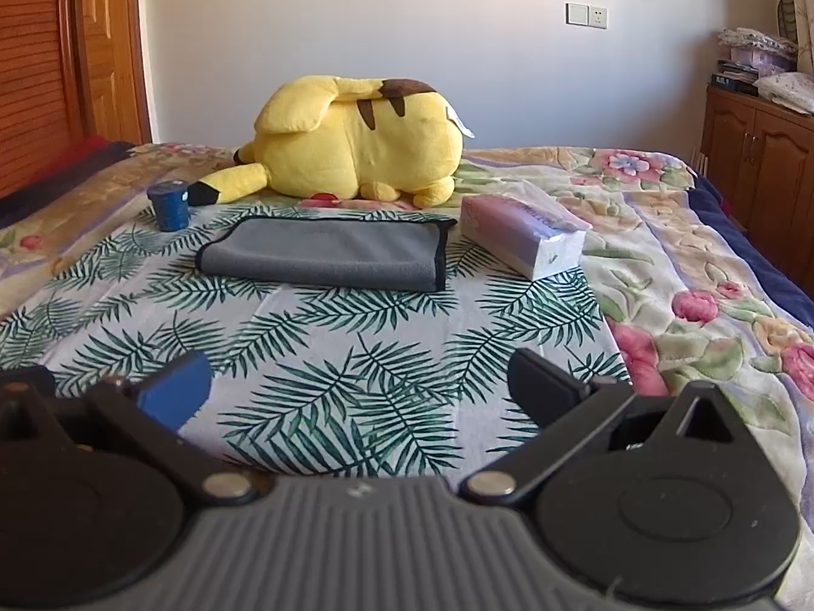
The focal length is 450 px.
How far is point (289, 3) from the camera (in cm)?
159.1
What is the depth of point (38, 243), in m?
0.595
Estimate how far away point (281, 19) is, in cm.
162.8
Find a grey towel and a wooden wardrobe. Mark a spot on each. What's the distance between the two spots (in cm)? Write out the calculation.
Grey towel: at (337, 252), depth: about 53.5 cm
Wooden wardrobe: at (6, 19), depth: about 62.9 cm
Difference in the image plane: about 86.7 cm
Depth difference = 62.9 - 53.5 = 9.4 cm
Distance = sqrt(difference in the image plane^2 + depth difference^2) = sqrt(86.7^2 + 9.4^2) = 87.2 cm
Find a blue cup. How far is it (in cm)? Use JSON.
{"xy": [168, 195], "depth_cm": 60.8}
